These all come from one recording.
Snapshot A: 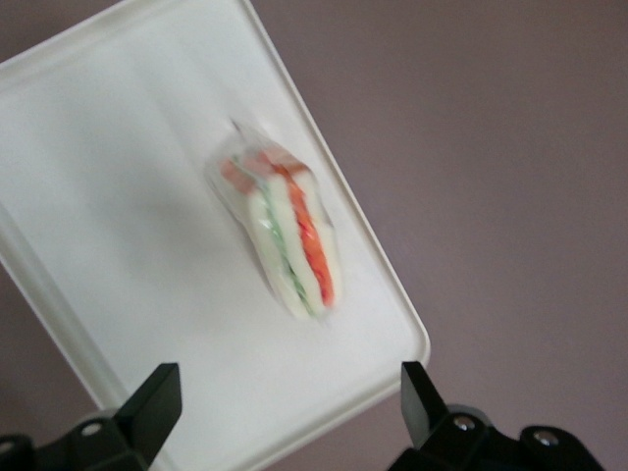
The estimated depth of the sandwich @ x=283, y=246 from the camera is 25.9 cm.
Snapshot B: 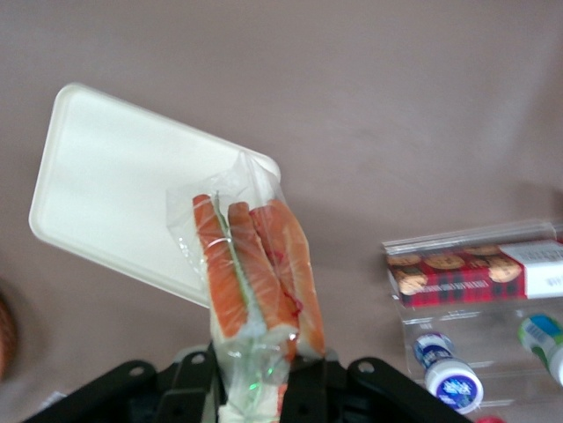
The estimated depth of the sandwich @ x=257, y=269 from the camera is 13.5 cm.
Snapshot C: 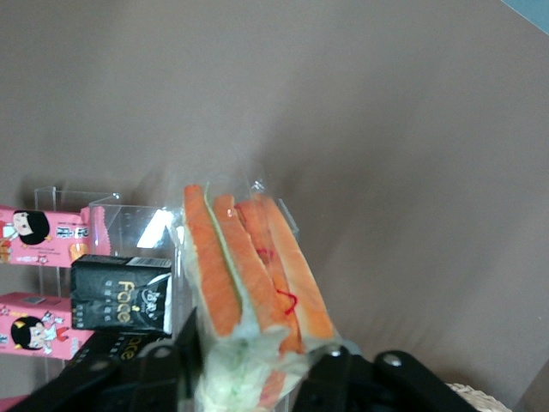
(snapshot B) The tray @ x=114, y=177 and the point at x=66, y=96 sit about 15.1 cm from each other.
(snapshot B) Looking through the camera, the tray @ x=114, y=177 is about 55.4 cm away.
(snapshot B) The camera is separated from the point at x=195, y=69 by 51.5 cm.
